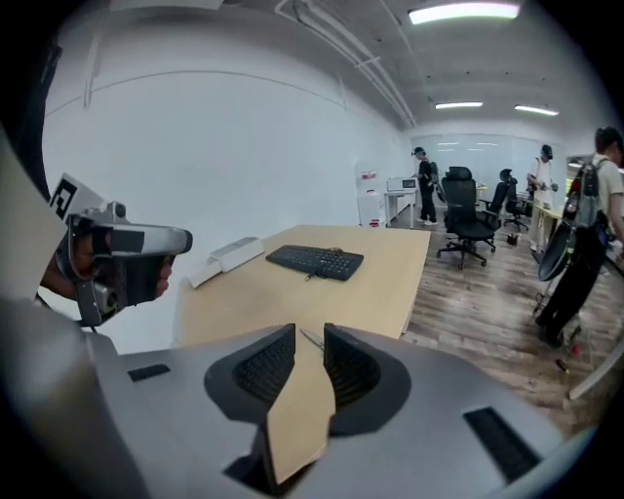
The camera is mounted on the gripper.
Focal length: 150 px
<question>Depth reading at the keyboard at (316, 258)?</question>
<answer>about 54.8 cm</answer>
<question>More than 90 cm between the camera and point (381, 203)?</question>
<answer>yes</answer>
<question>Which of these two is further from the camera: point (394, 267), point (233, 287)?</question>
<answer>point (233, 287)</answer>
